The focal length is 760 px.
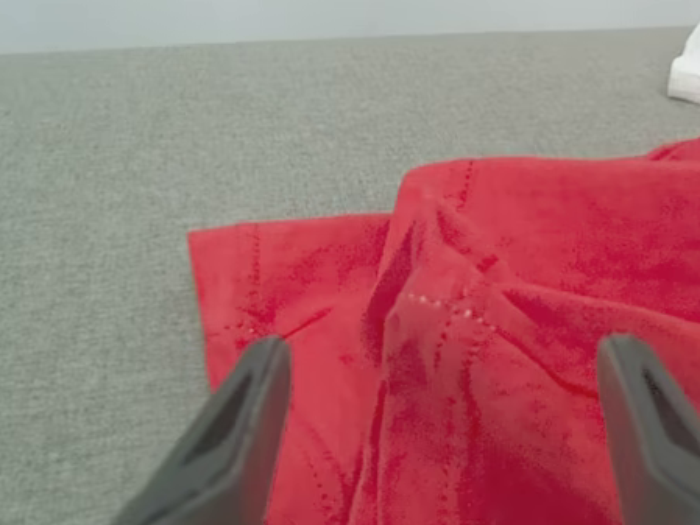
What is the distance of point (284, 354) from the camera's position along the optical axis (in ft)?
0.341

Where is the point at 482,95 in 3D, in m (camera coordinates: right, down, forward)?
(0.056, -0.070, 0.321)

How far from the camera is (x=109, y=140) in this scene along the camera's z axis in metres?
0.288

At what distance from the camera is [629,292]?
0.578 ft

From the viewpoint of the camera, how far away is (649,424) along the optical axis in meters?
0.084

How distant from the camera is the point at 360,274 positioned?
0.668ft

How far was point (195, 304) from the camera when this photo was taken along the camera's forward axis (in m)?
0.211

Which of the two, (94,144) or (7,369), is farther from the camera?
(94,144)

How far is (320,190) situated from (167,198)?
0.049m

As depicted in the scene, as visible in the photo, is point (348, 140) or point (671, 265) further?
point (348, 140)

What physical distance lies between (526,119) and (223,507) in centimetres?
25.0

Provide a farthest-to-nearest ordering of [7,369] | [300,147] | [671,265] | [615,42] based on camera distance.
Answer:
1. [615,42]
2. [300,147]
3. [7,369]
4. [671,265]

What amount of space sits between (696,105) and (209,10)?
34.9cm

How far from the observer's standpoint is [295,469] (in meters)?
0.158

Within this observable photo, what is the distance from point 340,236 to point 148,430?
0.240 ft

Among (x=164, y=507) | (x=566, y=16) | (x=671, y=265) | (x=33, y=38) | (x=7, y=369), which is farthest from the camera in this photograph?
(x=566, y=16)

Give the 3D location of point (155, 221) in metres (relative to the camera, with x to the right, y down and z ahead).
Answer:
(-0.059, -0.012, 0.243)

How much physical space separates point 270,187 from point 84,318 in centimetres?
7.7

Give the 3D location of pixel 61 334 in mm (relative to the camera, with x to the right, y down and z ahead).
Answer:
(-74, 19, 204)

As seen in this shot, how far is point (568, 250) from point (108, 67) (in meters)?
0.245

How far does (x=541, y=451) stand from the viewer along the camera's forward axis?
0.131 meters

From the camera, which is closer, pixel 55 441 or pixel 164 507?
pixel 164 507

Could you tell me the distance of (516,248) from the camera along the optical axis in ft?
0.622
